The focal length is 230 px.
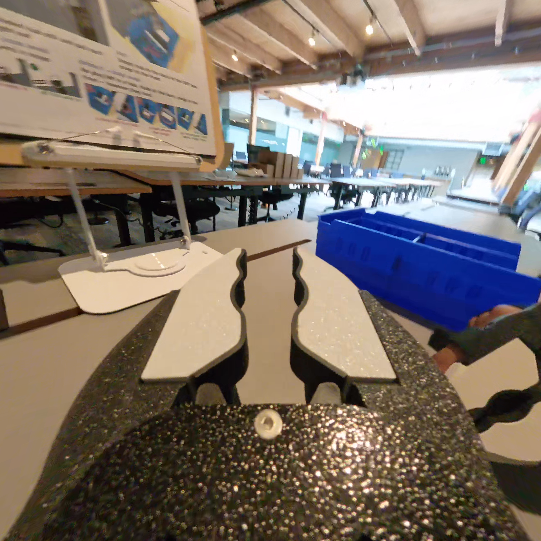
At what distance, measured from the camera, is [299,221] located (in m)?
0.760

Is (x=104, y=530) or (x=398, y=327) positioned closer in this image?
(x=104, y=530)

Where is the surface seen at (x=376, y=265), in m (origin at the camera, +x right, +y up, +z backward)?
(0.164, 0.008, -0.352)

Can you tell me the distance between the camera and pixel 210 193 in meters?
1.806

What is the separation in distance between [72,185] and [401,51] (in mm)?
6620

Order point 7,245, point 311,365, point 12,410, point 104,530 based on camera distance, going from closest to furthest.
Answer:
point 104,530
point 311,365
point 12,410
point 7,245

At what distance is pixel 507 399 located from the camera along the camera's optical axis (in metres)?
0.159

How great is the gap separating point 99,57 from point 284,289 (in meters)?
0.379

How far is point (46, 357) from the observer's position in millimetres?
200

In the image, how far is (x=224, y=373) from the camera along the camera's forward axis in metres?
0.069

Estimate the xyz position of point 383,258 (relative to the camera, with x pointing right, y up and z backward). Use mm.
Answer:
(170, 18, -341)

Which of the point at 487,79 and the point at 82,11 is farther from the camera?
the point at 487,79

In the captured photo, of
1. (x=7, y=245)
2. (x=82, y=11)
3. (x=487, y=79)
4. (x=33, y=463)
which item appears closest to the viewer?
(x=33, y=463)

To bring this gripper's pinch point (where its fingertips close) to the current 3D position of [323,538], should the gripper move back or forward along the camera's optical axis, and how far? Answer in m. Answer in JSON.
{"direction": "back", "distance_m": 0.108}

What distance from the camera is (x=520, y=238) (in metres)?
1.092

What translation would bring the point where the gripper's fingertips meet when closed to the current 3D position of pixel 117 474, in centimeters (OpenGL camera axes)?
(-2.9, -4.8, 10.2)

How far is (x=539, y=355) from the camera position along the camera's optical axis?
0.504 ft

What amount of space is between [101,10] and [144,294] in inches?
13.62

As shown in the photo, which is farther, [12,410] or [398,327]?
[12,410]

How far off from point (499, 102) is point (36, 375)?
7.243 m

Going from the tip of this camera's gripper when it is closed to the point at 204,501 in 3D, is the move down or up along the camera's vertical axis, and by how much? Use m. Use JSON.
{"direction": "down", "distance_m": 0.050}

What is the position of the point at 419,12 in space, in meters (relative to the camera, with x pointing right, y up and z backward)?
(2.533, 4.392, -3.869)

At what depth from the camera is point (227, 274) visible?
0.104m

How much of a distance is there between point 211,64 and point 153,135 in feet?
0.559

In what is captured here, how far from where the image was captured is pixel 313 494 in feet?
0.134

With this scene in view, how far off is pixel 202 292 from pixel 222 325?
21mm

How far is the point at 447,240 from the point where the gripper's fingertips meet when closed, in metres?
0.460
